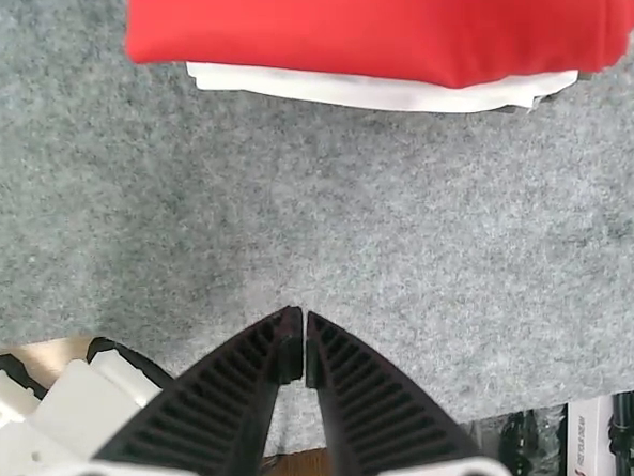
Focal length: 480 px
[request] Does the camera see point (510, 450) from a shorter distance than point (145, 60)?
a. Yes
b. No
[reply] b
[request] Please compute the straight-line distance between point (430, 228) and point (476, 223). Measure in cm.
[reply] 2.3cm
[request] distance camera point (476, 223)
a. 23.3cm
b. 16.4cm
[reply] a
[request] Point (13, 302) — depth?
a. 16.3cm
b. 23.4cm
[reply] b
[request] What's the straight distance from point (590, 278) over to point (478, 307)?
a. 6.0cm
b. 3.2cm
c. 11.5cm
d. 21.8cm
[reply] a
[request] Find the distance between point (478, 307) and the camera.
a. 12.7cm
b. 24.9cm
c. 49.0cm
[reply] b
